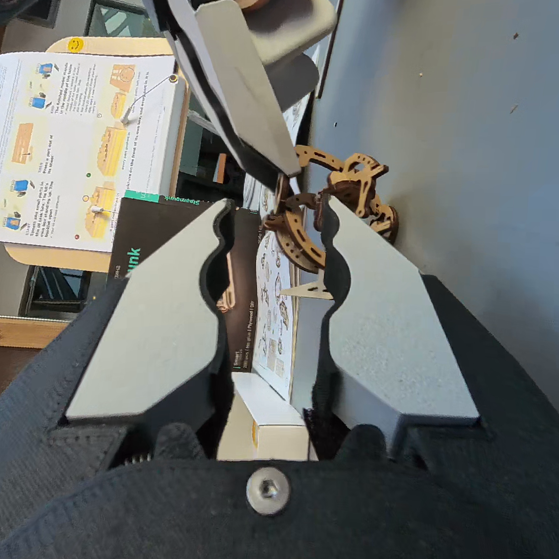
Along the camera's viewing axis, pixel x=131, y=367 is 7.4 centimetres out.
The camera depth at pixel x=436, y=160 is 13.7 centimetres.
The estimated depth of pixel x=432, y=113 from the camera is 14.1 centimetres.
The distance from the camera to pixel x=127, y=22 comes out to 411.3 centimetres.
Measured in 3D, the distance from pixel x=127, y=22 to pixel x=276, y=9 is 535.4 centimetres.
Straight-line distance, pixel x=432, y=113 to pixel x=131, y=367: 14.1 centimetres.
From pixel x=92, y=64 to pixel x=525, y=299 it is 61.0 centimetres.
